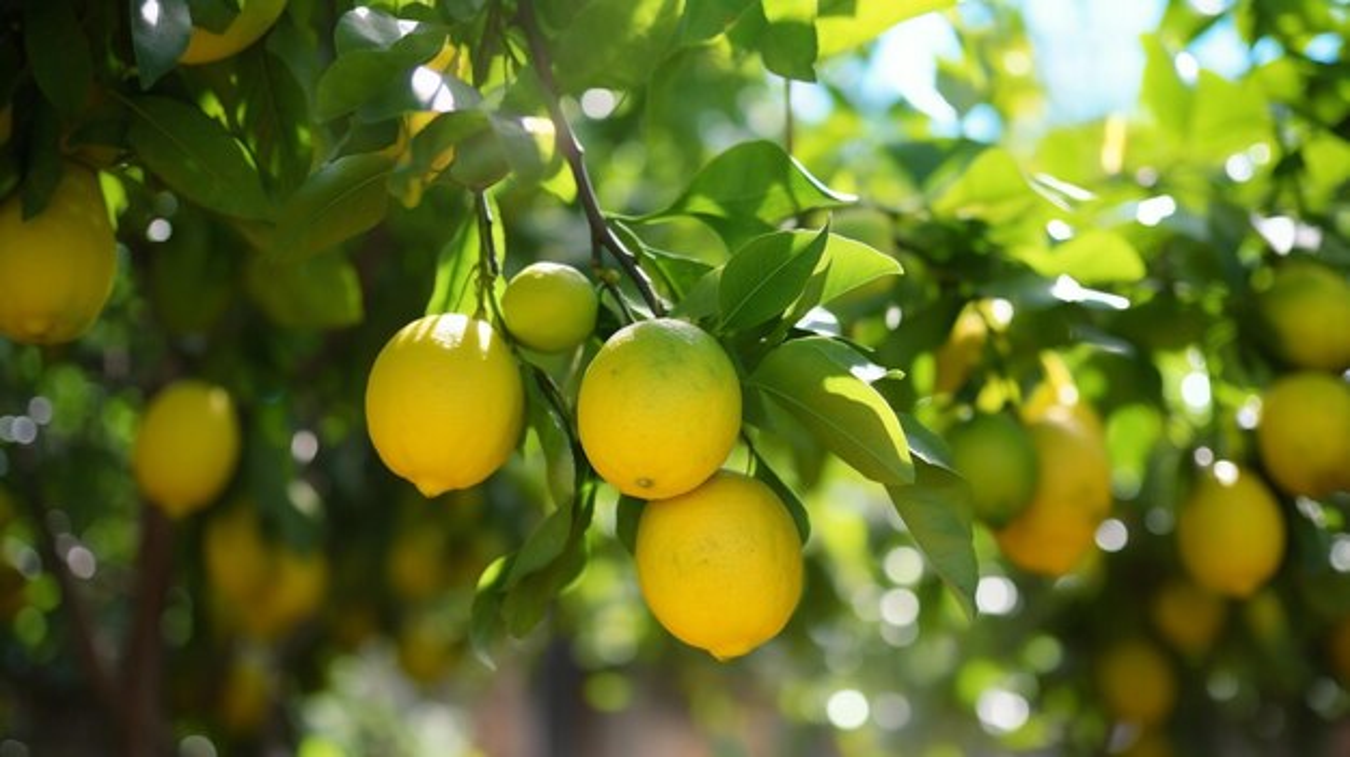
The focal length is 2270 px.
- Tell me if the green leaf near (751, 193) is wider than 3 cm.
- yes
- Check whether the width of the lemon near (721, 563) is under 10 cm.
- yes
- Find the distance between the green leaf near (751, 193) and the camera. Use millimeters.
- around 1012 mm
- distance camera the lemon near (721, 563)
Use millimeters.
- around 868 mm
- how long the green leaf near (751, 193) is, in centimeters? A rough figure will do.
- around 9 cm
